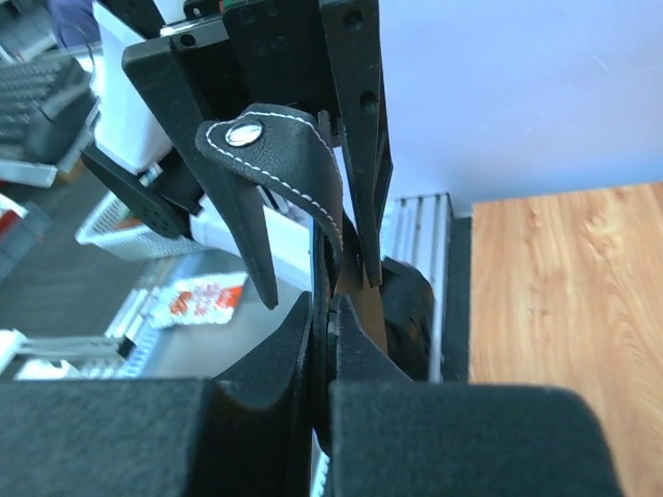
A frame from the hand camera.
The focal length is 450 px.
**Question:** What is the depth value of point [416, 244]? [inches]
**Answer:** 26.9

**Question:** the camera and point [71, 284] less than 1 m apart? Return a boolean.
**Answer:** False

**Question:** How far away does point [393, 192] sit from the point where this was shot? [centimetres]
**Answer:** 77.0

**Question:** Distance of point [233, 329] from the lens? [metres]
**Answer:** 0.693

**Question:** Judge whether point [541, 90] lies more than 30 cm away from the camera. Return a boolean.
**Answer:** True

